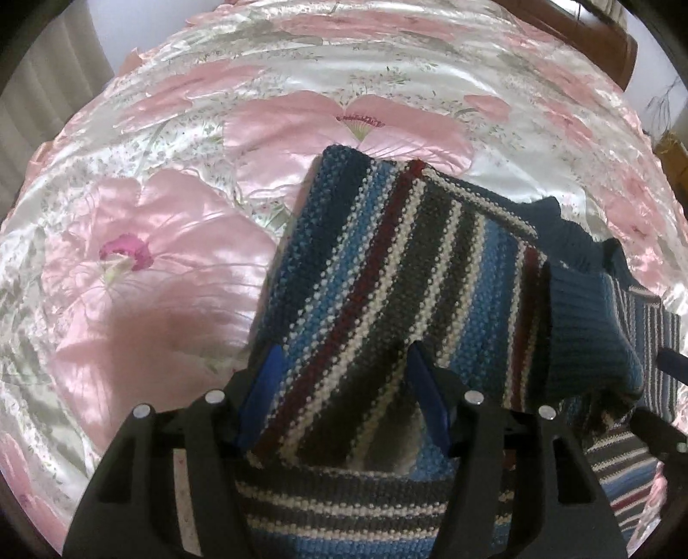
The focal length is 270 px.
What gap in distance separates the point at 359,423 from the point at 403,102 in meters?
0.27

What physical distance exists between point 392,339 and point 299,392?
0.05 meters

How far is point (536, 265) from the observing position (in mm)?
151

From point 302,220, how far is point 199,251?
64 mm

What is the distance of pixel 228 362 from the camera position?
0.12 meters

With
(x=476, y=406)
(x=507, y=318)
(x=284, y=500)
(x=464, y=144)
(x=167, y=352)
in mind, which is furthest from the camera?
(x=464, y=144)

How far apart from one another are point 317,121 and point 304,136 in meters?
0.02

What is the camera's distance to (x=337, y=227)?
0.14 metres

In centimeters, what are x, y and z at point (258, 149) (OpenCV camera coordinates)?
(-6.4, -9.8, 16.9)

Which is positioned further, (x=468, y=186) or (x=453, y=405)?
(x=468, y=186)

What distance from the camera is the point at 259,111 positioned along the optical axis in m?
0.19

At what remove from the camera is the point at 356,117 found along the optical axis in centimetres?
19.1

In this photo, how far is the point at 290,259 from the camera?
0.13 metres

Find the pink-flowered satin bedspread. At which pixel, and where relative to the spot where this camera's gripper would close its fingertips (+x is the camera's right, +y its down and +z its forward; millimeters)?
[142, 241], offset (-132, -62, 3)

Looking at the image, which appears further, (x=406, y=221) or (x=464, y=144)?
(x=464, y=144)

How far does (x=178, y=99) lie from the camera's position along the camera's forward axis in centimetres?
19.6

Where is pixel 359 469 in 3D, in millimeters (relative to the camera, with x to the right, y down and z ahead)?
(7, 88, 102)

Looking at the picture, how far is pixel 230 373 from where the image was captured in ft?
0.39
